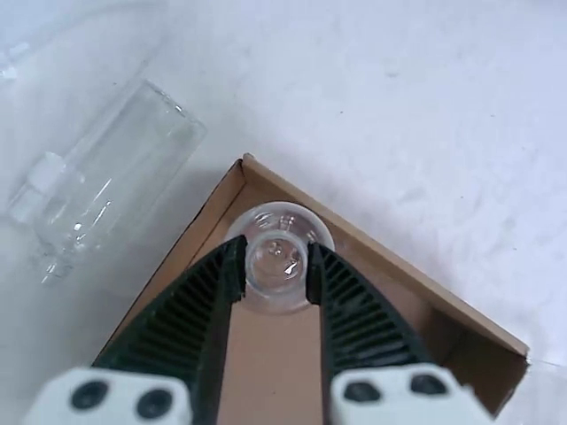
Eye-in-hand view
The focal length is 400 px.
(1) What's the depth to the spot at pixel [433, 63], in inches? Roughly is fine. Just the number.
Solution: 10
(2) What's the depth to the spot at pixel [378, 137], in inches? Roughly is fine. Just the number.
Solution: 9
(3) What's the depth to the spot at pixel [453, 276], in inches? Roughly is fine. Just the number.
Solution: 9
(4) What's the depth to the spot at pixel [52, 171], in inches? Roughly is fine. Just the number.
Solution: 9
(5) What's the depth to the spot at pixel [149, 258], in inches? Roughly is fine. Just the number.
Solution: 9
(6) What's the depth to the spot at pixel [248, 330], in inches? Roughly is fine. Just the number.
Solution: 9
